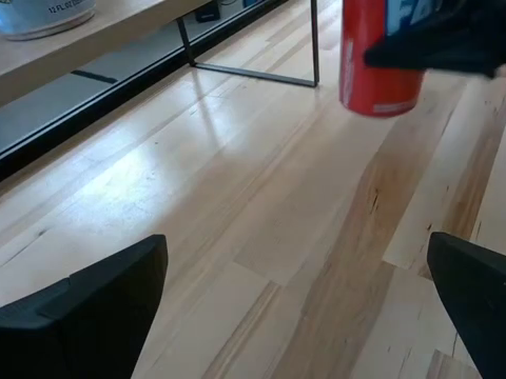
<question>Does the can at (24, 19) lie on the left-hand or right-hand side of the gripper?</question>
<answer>For the can at (24, 19), it's left.</answer>
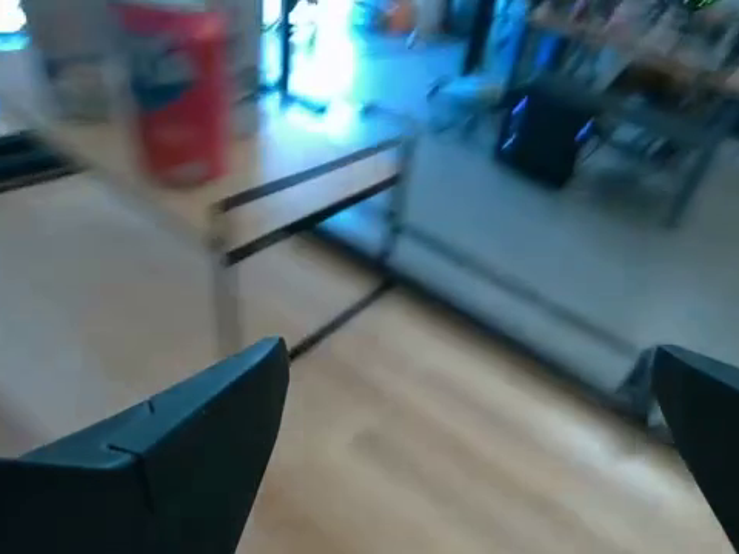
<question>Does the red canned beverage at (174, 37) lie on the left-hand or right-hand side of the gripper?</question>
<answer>For the red canned beverage at (174, 37), it's left.</answer>
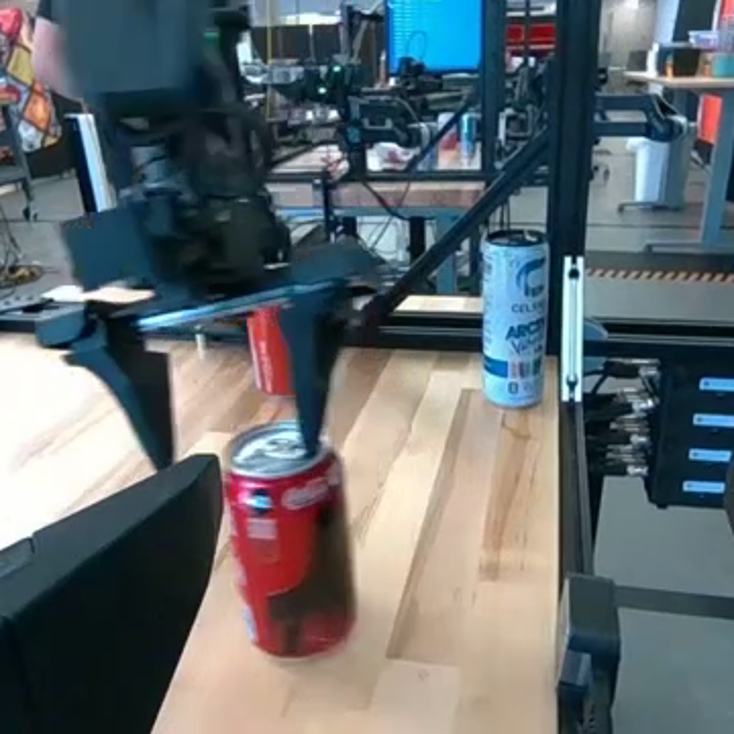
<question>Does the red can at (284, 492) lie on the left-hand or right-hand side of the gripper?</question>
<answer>For the red can at (284, 492), it's left.</answer>
